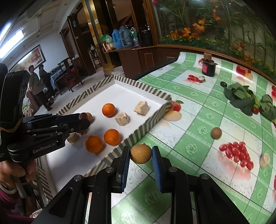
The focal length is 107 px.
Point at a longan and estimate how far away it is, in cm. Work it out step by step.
Location: (140, 153)
Opposite edges: (139, 144), (143, 164)
Span in the image = √((143 - 139)² + (164 - 144)²) = 20 px
Physical span ≈ 2.2 cm
Distance = focal length × physical span / span in the image = 107 × 2.2 / 20 = 11.8 cm
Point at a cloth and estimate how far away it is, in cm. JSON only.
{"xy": [189, 130], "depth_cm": 18.9}
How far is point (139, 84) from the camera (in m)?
0.265
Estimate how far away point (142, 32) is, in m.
0.983
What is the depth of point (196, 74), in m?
0.344
